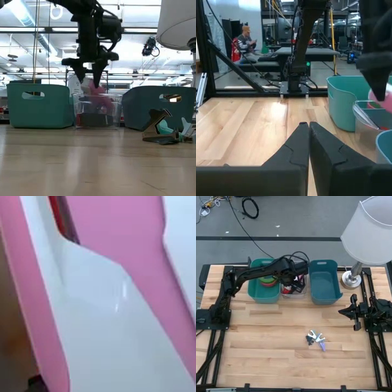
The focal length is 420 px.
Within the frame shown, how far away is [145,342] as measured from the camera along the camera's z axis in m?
0.080

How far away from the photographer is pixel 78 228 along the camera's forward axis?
80 mm

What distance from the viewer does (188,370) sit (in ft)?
0.269

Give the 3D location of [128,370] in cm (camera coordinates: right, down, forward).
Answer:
(0.6, 1.5, 8.0)

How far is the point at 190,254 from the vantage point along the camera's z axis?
0.079 m

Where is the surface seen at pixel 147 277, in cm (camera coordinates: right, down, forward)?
(1.0, -0.3, 8.0)

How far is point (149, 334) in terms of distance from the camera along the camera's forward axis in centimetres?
8.0

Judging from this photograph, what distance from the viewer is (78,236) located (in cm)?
8.1

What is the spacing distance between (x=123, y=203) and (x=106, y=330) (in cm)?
2.4

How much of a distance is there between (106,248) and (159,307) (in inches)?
0.60

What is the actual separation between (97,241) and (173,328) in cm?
2.2

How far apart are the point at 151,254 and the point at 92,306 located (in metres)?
0.015

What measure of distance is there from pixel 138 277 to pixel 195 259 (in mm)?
11

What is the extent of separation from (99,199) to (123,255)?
0.038ft

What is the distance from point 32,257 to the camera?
8.0cm

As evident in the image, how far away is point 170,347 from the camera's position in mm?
81

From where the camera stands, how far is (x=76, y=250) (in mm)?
79

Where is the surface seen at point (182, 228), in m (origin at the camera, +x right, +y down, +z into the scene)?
(0.016, -0.012, 0.079)
